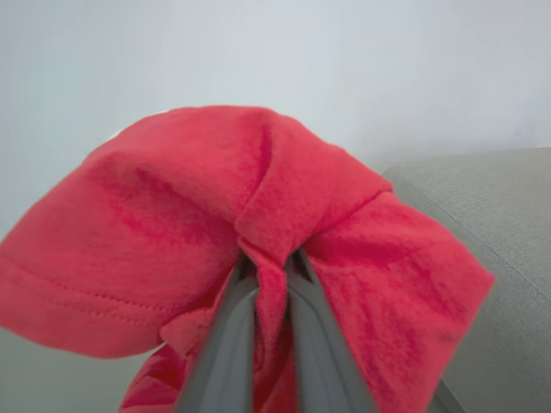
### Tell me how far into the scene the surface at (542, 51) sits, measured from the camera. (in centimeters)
85.2 centimeters.

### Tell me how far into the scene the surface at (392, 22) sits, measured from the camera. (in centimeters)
61.7 centimeters.

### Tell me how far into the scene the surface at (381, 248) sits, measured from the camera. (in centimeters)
9.8 centimeters.

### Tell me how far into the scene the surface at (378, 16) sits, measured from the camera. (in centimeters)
59.8 centimeters.

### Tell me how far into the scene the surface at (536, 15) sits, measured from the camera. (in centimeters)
75.7 centimeters.

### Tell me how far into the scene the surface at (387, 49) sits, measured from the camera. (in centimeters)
65.3 centimeters.

